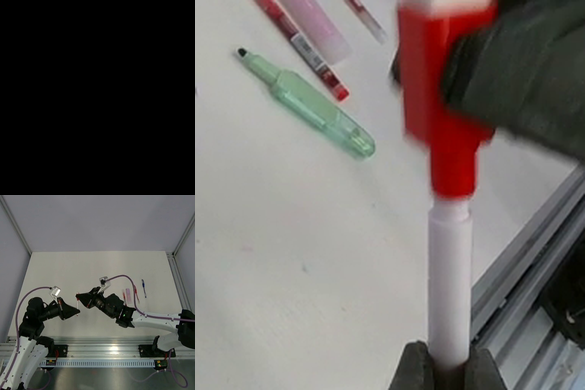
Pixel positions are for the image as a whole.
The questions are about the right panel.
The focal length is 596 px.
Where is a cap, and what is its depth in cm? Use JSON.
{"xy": [454, 171], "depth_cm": 10.4}
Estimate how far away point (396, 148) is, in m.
0.494
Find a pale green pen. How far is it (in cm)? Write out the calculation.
Position in the image: (317, 109)
Opposite edges: (239, 49), (372, 154)
Span in the image = √((372 − 239)² + (154 − 49)²) = 169 px
Physical span ≈ 11.7 cm
Distance = focal length × physical span / span in the image = 596 × 11.7 / 169 = 41.3 cm
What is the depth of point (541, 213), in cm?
60.8
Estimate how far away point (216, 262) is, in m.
0.354
